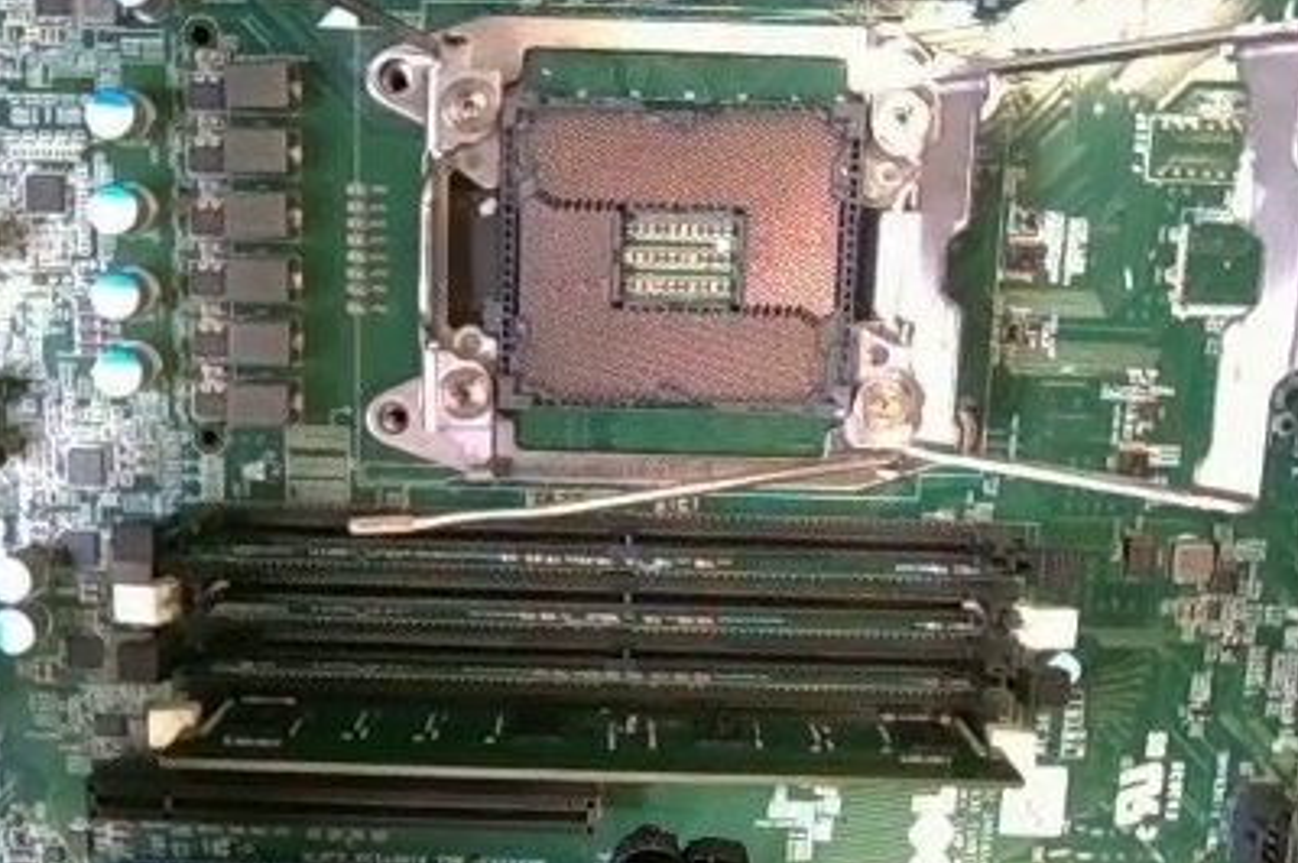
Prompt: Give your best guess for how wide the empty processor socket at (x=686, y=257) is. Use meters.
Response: Approx. 0.056 m.

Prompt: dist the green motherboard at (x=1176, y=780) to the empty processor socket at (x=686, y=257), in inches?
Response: Approx. 5.0 in.

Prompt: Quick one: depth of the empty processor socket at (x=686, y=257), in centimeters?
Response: Approx. 21.1 cm.

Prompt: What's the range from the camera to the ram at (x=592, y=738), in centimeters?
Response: Approx. 20.9 cm.

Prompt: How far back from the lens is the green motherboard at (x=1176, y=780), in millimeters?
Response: Approx. 228 mm.

